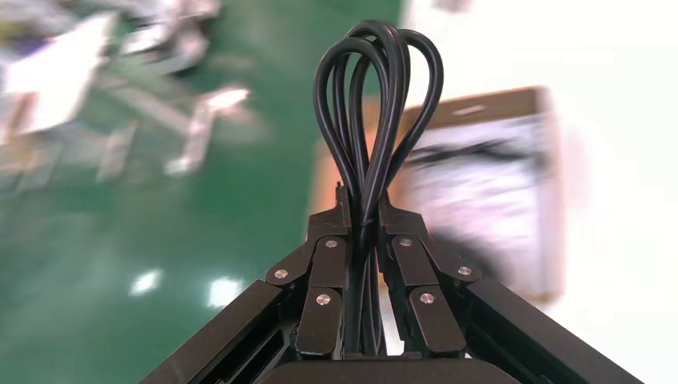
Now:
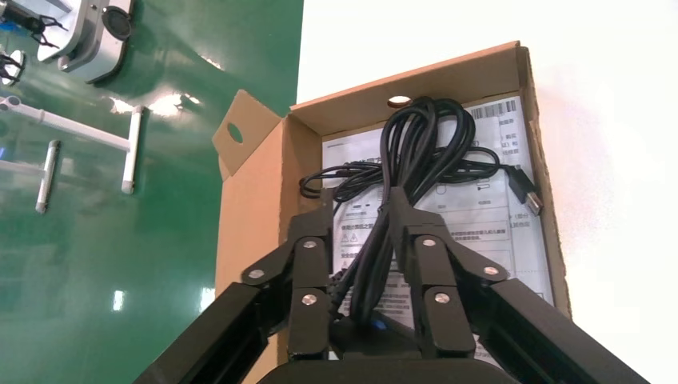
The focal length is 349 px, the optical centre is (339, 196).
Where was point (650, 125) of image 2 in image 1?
[608, 149]
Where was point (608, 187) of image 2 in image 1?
[579, 180]
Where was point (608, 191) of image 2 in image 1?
[579, 182]
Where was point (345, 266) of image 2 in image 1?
hidden
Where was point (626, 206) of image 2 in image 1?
[588, 191]
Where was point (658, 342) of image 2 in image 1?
[593, 262]
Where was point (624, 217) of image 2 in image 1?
[586, 197]
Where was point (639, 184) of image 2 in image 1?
[597, 180]
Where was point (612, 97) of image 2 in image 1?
[590, 131]
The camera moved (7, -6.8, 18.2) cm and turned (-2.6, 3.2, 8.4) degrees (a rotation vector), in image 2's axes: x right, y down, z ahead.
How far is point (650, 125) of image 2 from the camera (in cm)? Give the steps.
Same point in image 1: (608, 149)
Lens distortion: small
With the camera's turn undone = (608, 149) rotated by (2.6, -3.2, -8.4) degrees = (570, 99)
Shift in x = 570 - 650 = -80 px
Pixels from centre = 570 - 339 = 231 px
Depth = (focal length · move right - pixels from centre · move ahead) / shift = (349 · 7 - 231 · 18.2) / (-80) = (2443 - 4204.2) / (-80) = -1761.2 / (-80) = 22.0 cm
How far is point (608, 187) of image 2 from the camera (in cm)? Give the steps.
Same point in image 1: (579, 180)
Lens distortion: small
With the camera's turn undone = (579, 180) rotated by (2.6, -3.2, -8.4) degrees = (547, 132)
Shift in x = 547 - 608 = -61 px
Pixels from centre = 547 - 339 = 208 px
Depth = (focal length · move right - pixels from centre · move ahead) / shift = (349 · 7 - 208 · 18.2) / (-61) = (2443 - 3785.6) / (-61) = -1342.6 / (-61) = 22.0 cm
